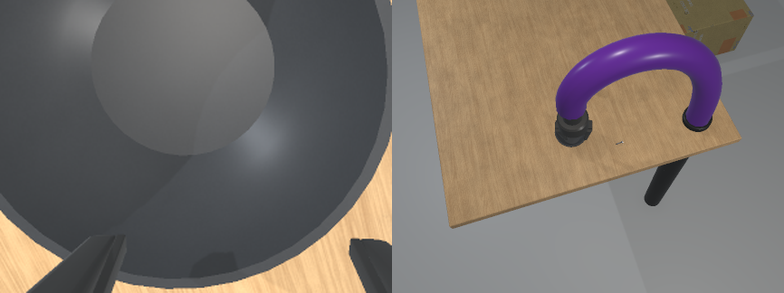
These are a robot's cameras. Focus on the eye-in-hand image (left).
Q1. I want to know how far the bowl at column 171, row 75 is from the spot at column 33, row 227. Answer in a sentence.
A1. The direct distance between the bowl at column 171, row 75 and the spot at column 33, row 227 works out to 2 inches.

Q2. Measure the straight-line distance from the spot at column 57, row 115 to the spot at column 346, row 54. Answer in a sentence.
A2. Measured point to point, the spot at column 57, row 115 and the spot at column 346, row 54 are 3 inches apart.

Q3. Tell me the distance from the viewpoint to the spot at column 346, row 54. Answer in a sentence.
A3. The spot at column 346, row 54 sits 4 inches from the camera.

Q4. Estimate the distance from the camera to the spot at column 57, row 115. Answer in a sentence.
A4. In camera coordinates, the spot at column 57, row 115 has a depth of 5 inches.

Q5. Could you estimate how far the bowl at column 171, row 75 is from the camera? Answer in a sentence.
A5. In this image, the depth of the bowl at column 171, row 75 is roughly 5 inches.

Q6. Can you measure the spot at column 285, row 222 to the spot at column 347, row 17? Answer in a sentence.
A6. As the crow flies, the spot at column 285, row 222 to the spot at column 347, row 17 is 2 inches.

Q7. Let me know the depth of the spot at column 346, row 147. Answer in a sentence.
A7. The spot at column 346, row 147 is at a depth of 4 inches.

